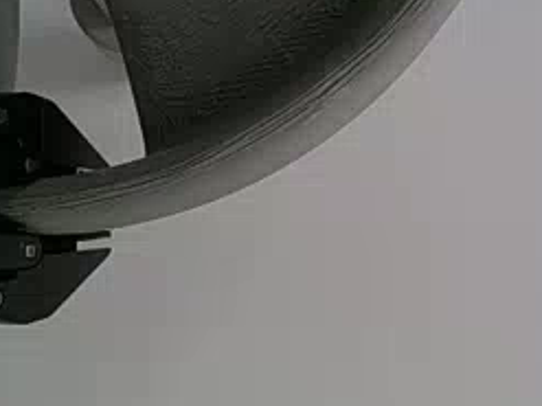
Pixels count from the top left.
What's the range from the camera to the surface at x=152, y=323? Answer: 33.1 centimetres.
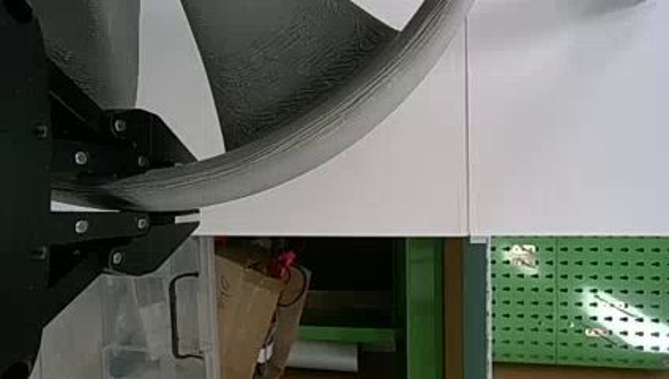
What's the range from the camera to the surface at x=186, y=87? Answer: 46.2 centimetres.
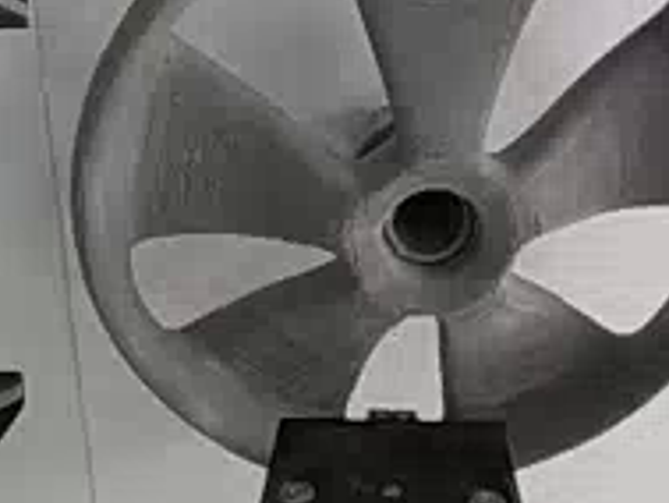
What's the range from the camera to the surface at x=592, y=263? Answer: 45.4 centimetres.
